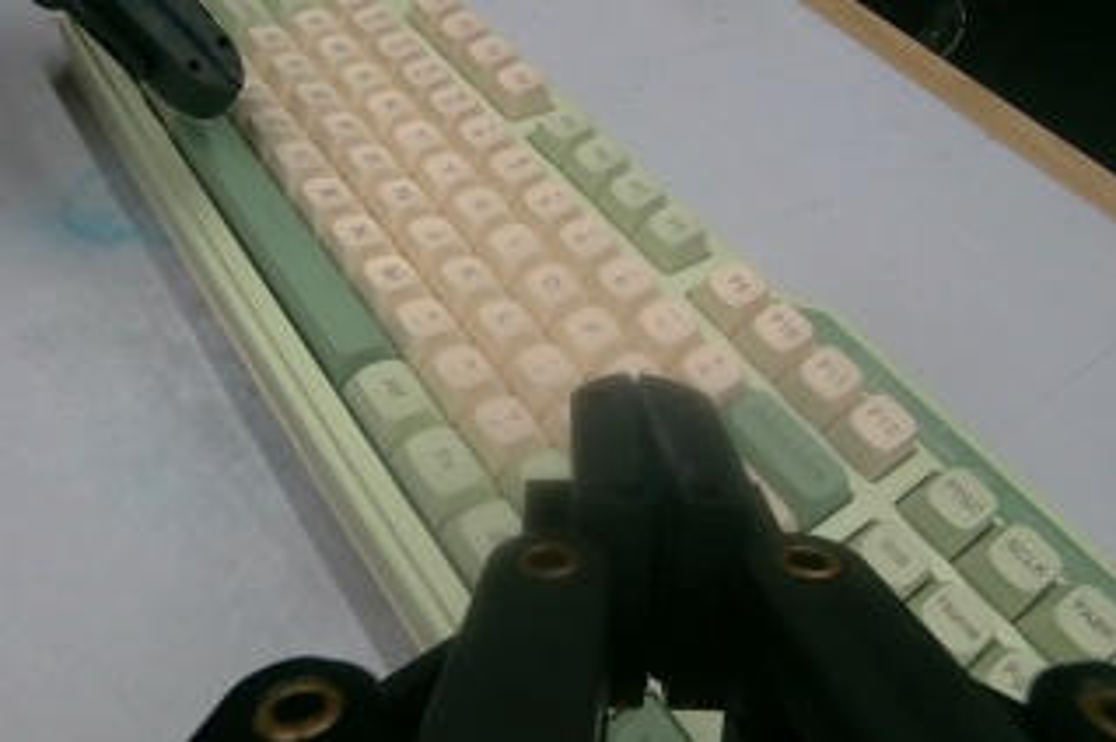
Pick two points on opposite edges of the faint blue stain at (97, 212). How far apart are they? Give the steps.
True span ≈ 1.8 cm
Edge pixels: (71, 230), (118, 199)
Span in pixels = √((118 − 71)² + (230 − 199)²) = 56 px
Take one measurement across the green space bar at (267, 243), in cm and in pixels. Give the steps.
True span ≈ 1.7 cm
Edge pixels: (249, 257), (300, 221)
Span in pixels = √((300 − 249)² + (257 − 221)²) = 62 px
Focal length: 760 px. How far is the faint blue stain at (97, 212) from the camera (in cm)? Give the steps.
Distance = focal length × true span ÷ span in pixels = 760 × 1.8 ÷ 56 = 24.4 cm
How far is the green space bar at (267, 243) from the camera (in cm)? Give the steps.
Distance = focal length × true span ÷ span in pixels = 760 × 1.7 ÷ 62 = 20.8 cm
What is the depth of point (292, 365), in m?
0.194
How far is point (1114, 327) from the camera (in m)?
0.316
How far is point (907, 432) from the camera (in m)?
0.197
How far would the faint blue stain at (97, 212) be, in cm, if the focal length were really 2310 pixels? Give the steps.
Distance = focal length × true span ÷ span in pixels = 2310 × 1.8 ÷ 56 = 74.2 cm
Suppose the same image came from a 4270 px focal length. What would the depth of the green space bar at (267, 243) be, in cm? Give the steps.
Distance = focal length × true span ÷ span in pixels = 4270 × 1.7 ÷ 62 = 117.1 cm
